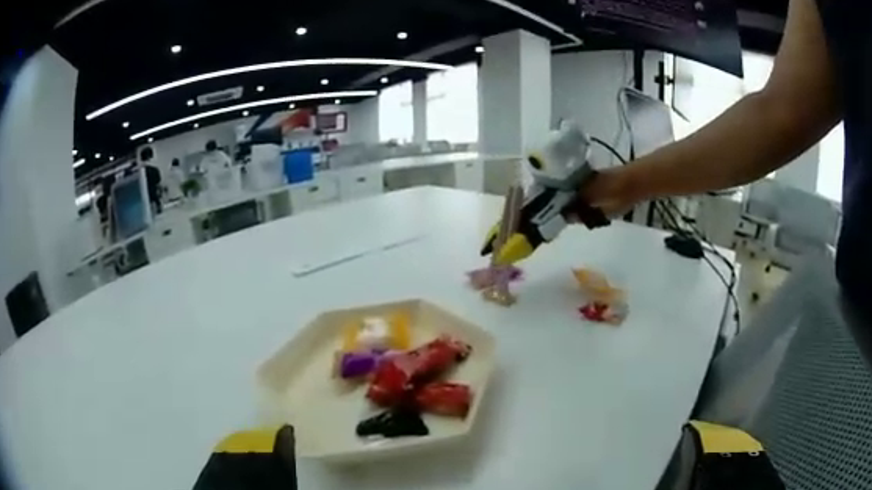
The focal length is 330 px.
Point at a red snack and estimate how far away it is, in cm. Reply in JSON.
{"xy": [443, 399], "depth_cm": 24.4}
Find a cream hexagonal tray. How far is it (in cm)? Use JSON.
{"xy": [324, 407], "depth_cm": 24.3}
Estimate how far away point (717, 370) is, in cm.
28.8
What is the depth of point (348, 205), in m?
1.05
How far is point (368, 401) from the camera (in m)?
0.25
